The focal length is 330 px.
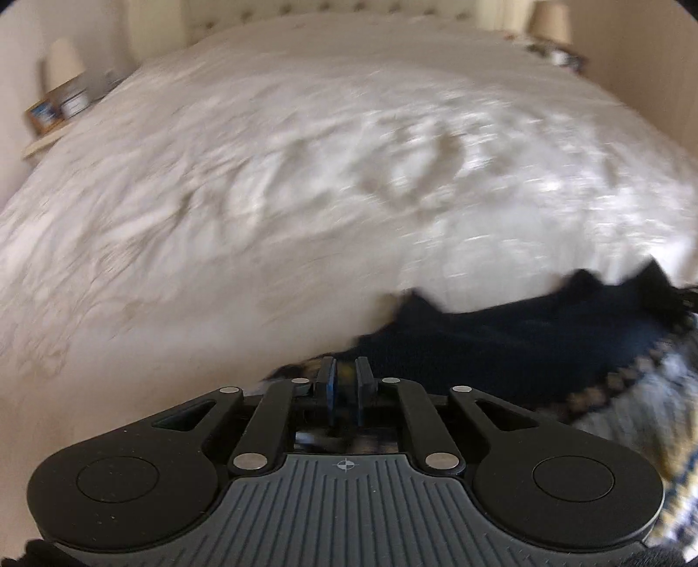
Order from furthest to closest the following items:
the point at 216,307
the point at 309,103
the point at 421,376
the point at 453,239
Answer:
the point at 309,103, the point at 453,239, the point at 216,307, the point at 421,376

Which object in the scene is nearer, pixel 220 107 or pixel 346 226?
pixel 346 226

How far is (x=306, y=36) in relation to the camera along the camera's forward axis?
0.791 m

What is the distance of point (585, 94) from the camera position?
0.656m

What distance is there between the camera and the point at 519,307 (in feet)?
0.717

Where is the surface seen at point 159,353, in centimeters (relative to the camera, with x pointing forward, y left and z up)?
(19.0, 12.6, -4.2)

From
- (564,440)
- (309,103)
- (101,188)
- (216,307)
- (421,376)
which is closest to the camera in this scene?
(564,440)

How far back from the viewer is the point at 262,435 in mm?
69

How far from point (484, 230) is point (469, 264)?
0.050m

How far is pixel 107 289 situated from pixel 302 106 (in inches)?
15.76

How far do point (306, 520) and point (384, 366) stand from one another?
0.442ft

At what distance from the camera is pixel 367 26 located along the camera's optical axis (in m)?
0.838

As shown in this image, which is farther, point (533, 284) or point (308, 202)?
point (308, 202)

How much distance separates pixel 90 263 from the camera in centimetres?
24.4

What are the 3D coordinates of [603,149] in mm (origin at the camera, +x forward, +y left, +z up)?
(431, -497, 273)

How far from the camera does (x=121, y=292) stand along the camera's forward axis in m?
0.223

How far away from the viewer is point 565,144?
41.8 cm

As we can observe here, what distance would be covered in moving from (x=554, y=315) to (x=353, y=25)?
3.732ft

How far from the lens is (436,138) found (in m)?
0.384

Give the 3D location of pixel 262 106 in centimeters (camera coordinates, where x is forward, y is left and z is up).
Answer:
(46.6, 13.9, 30.8)

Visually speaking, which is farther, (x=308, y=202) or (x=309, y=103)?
(x=309, y=103)

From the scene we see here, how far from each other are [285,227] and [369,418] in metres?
0.206

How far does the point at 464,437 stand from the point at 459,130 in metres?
0.441
